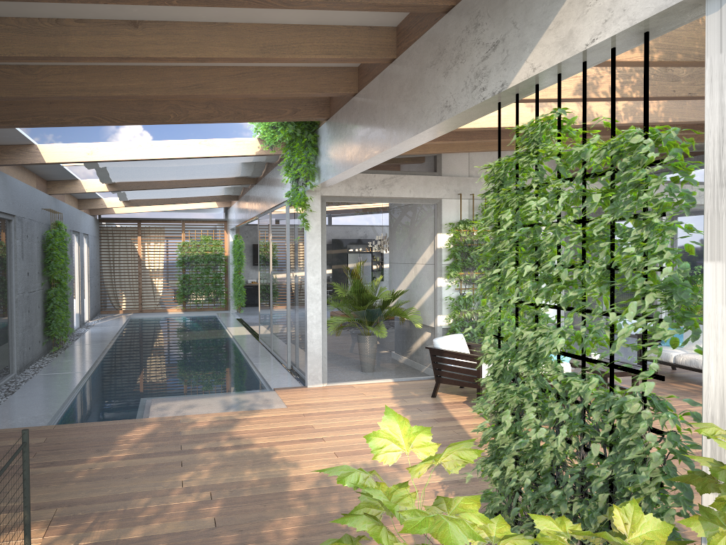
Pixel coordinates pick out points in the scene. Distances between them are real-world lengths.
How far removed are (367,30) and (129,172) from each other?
8.03 metres

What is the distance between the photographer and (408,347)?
9.17 metres

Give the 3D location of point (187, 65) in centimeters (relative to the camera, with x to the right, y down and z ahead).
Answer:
(-160, -188, 573)

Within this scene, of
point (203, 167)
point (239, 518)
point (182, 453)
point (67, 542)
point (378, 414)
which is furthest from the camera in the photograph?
point (203, 167)

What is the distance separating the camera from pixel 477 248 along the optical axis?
12.6 feet

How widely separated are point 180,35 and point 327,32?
1.12m

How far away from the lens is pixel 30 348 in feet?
34.8

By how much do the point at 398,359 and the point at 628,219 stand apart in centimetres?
676

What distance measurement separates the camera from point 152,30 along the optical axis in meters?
4.58

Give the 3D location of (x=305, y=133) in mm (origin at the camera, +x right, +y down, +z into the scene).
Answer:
(-699, -1697, 7698)

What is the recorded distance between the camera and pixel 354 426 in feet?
21.9

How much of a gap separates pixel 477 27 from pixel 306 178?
14.8ft

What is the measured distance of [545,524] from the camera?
5.64 ft

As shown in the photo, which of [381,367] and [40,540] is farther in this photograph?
[381,367]

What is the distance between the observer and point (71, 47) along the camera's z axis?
4430 mm

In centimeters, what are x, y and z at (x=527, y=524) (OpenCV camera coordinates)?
(81, 124, 310)

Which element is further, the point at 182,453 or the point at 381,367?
the point at 381,367

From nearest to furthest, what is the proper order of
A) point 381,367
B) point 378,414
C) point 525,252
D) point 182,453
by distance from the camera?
point 525,252
point 182,453
point 378,414
point 381,367

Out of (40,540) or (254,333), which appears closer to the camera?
(40,540)

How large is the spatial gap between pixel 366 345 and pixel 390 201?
2085mm

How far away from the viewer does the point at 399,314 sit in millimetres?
9112

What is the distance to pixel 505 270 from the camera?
3593 mm

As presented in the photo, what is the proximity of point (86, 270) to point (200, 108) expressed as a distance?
12.7 m
